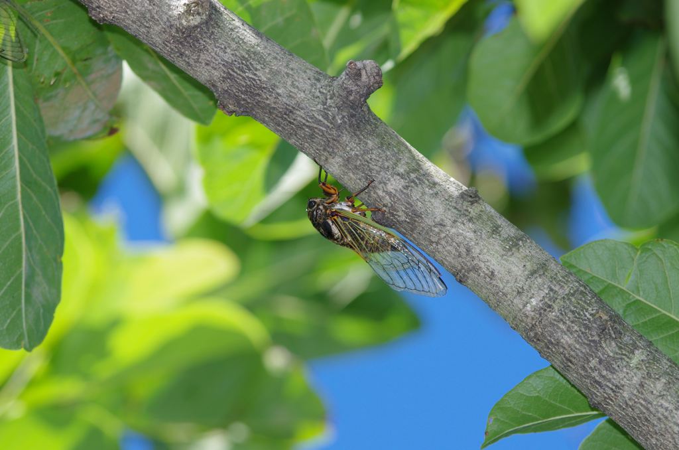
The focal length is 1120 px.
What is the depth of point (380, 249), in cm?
31.7
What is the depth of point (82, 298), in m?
0.379
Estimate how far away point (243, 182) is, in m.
0.309
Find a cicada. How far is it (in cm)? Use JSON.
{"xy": [372, 242], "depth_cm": 31.8}
